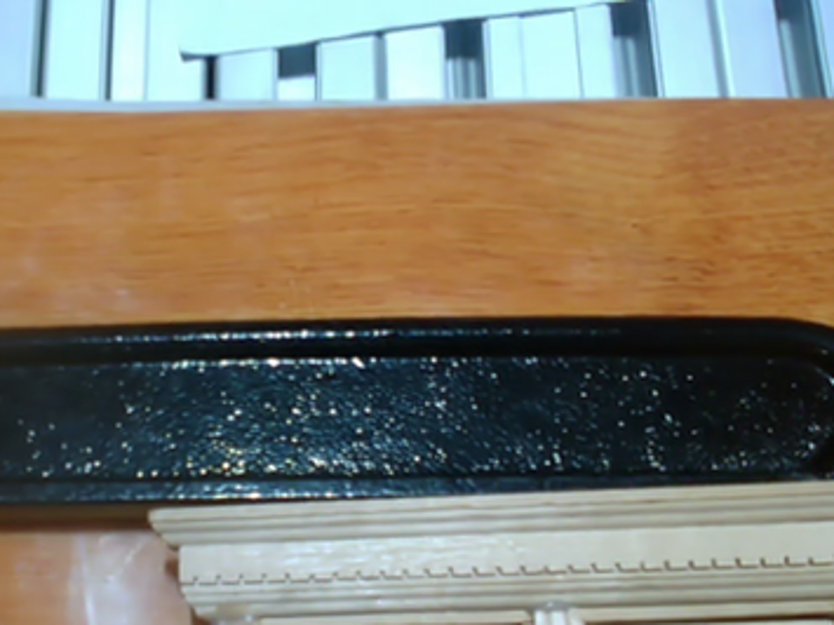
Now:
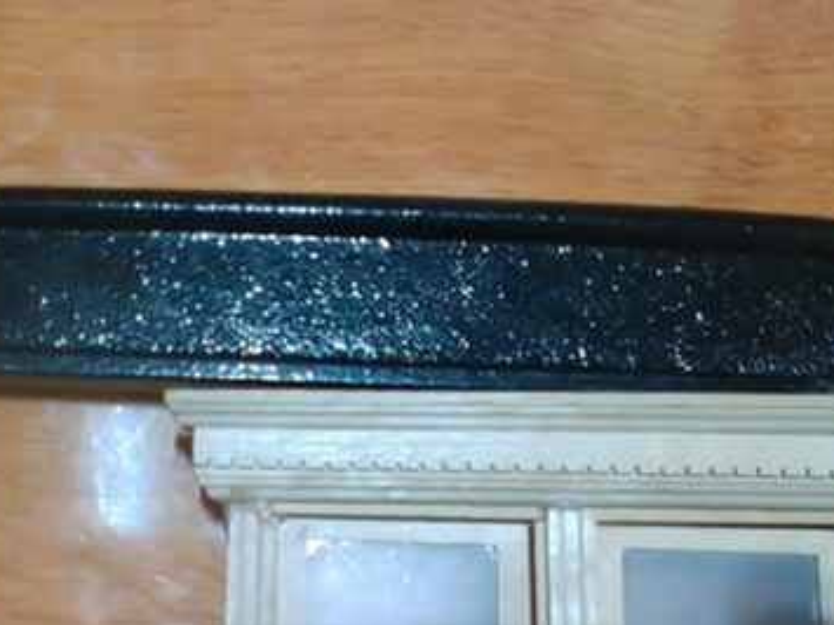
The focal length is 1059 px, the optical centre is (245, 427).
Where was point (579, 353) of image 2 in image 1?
[554, 459]
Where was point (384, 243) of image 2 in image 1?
[357, 362]
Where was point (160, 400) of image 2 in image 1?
[146, 523]
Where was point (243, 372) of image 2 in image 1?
[226, 491]
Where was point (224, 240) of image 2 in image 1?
[204, 368]
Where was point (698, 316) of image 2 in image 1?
[667, 417]
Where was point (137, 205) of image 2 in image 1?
[119, 339]
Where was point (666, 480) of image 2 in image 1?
[647, 575]
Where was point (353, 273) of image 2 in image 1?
[330, 393]
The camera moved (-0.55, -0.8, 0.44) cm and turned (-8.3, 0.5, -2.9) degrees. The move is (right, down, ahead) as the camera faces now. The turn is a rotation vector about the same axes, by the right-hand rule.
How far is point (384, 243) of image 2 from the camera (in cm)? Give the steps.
In image 1: (357, 362)
Lens distortion: small
With the camera's turn undone = (357, 362) rotated by (8.3, -0.5, 2.9) degrees = (357, 211)
Disparity in y = 211 - 243 = -32 px
Pixels from centre = 211 - 427 = -216 px
Depth = (focal length · move down - pixels from centre · move ahead) / disparity = (1059 · (-0.8) - (-216) · 0.44) / (-32) = (-847.2 - (-95.04)) / (-32) = -752.16 / (-32) = 23.5 cm
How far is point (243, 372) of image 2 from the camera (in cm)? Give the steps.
In image 1: (226, 491)
Lens distortion: small
With the camera's turn undone = (226, 491) rotated by (8.3, -0.5, 2.9) degrees = (217, 336)
Disparity in y = 336 - 372 = -36 px
Pixels from centre = 336 - 427 = -91 px
Depth = (focal length · move down - pixels from centre · move ahead) / disparity = (1059 · (-0.8) - (-91) · 0.44) / (-36) = (-847.2 - (-40.04)) / (-36) = -807.16 / (-36) = 22.4 cm
